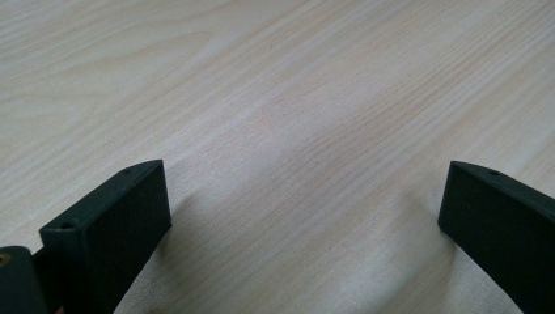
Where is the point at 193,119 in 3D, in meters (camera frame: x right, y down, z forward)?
(-0.048, -0.022, 0.162)

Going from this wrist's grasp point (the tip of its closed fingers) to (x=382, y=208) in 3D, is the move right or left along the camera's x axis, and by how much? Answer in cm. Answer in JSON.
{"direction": "right", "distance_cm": 4.2}

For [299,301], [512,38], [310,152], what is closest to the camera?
[299,301]

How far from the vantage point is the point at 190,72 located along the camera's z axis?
0.583 feet

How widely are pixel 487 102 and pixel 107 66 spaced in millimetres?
234

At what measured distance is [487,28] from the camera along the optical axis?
0.643ft

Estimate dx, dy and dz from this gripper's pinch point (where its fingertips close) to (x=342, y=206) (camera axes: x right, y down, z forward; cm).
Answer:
(2.2, 1.7, 2.7)

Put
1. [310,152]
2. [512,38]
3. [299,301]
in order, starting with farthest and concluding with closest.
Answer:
1. [512,38]
2. [310,152]
3. [299,301]

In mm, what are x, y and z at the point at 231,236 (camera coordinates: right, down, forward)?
(-21, 36, 130)

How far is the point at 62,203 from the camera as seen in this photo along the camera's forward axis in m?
0.119

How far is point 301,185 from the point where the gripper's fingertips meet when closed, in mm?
29

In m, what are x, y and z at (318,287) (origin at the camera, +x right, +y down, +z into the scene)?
(0.018, 0.056, 0.123)

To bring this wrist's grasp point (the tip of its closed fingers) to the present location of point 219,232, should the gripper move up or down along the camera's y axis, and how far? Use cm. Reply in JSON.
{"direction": "down", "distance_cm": 2.7}

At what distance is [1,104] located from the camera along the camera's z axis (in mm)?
164

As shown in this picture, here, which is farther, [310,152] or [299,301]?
[310,152]

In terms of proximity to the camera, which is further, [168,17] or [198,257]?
[168,17]

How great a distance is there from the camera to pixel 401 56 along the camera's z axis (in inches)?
7.26

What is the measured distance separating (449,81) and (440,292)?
12.4 centimetres

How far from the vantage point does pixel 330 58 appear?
184 mm

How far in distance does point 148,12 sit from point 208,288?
0.191 m

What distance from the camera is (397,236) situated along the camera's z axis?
0.133 meters

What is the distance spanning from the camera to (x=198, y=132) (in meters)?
0.159

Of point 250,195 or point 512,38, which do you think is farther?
point 512,38

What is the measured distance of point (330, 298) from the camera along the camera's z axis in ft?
0.401

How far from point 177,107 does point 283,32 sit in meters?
0.090

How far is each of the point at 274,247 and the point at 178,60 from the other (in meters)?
0.132

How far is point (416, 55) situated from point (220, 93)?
0.424 ft
